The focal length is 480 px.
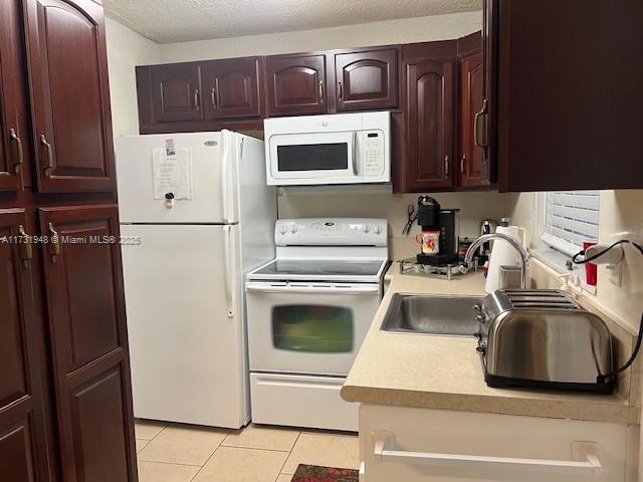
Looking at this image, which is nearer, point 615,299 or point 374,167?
point 615,299

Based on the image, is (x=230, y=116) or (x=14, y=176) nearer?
(x=14, y=176)

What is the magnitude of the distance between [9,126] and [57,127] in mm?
165

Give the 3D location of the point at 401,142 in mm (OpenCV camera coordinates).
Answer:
(473, -586, 2832)

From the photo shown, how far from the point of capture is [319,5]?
277 cm

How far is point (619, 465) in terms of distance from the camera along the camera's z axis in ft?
3.54

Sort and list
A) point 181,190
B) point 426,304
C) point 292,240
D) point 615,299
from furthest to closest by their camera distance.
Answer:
point 292,240 → point 181,190 → point 426,304 → point 615,299

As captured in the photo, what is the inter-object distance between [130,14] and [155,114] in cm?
59

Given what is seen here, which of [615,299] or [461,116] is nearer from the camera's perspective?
[615,299]

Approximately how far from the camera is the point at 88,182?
1.61 m

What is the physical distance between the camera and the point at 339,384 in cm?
266

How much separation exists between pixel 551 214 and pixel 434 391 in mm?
1157

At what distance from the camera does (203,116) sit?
9.89ft

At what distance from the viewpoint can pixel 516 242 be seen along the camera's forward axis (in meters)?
1.68

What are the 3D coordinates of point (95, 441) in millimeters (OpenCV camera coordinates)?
(-784, 697, 1662)

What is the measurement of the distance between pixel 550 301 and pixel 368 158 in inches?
67.3

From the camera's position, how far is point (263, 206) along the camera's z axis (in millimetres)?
3070

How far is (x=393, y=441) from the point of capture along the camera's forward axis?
1.19 m

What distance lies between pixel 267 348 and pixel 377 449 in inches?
64.1

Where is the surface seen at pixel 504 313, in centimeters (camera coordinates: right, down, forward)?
(43, 17, 113)

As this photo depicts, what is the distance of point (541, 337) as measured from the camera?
43.7 inches

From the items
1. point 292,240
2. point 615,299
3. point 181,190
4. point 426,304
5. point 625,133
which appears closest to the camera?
point 625,133

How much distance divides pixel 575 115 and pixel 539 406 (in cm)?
65
